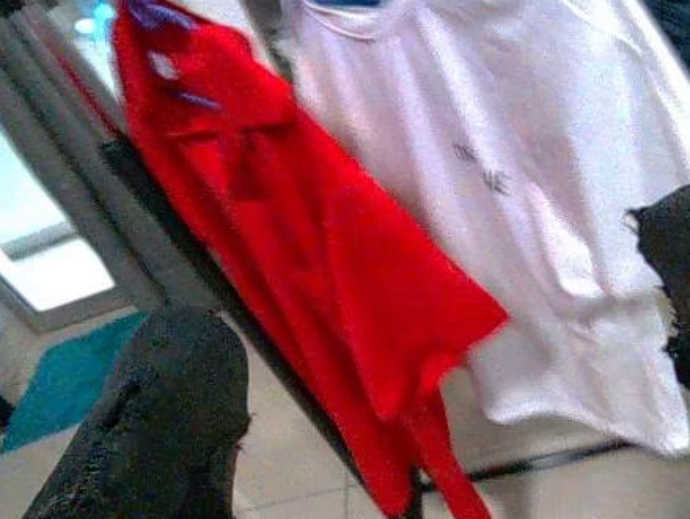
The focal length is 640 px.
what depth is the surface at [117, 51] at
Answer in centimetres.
50.2 centimetres from the camera.
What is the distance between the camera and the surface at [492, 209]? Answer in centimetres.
Looks like 49.2 centimetres.
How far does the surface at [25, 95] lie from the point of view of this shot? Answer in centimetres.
About 122.4 centimetres.
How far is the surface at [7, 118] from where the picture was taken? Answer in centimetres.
Its depth is about 125.7 centimetres.
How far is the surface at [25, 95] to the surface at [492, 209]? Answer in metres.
The distance is about 1.053 metres.
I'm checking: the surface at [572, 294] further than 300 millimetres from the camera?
yes
